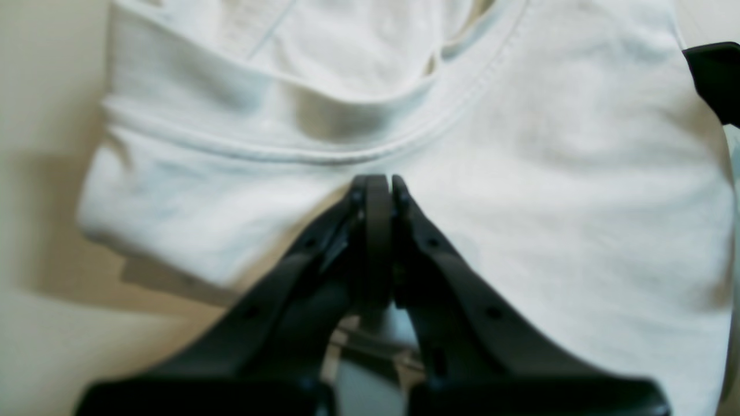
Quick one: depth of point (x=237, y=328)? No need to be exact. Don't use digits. two inches
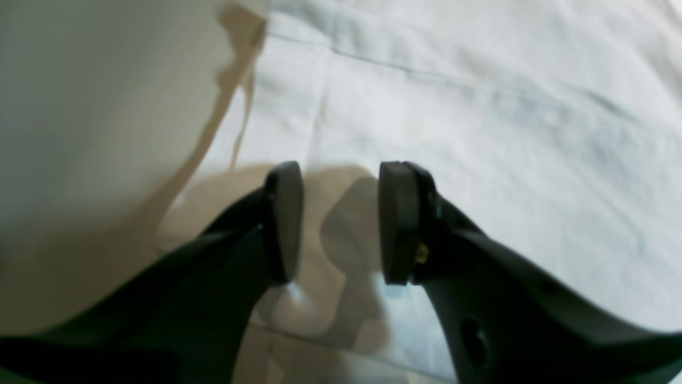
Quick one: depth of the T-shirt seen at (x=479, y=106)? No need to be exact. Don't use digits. six inches
